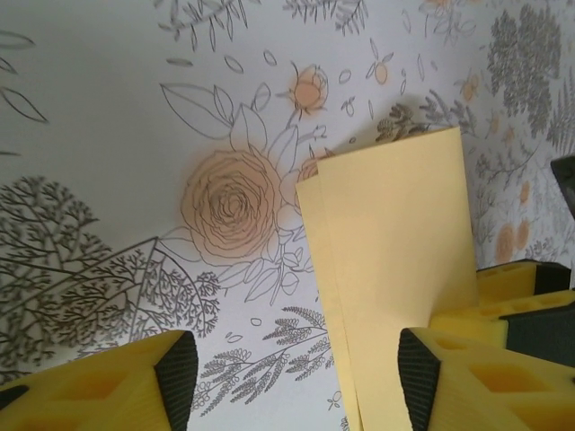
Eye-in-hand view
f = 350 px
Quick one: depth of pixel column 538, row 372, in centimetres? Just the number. 6.6
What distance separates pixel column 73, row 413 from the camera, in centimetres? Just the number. 5.8
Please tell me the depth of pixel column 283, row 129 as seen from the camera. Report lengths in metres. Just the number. 0.134
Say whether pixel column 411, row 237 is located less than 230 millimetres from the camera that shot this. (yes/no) yes
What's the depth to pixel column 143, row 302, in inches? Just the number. 4.2
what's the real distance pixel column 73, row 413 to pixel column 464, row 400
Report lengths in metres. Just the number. 0.067
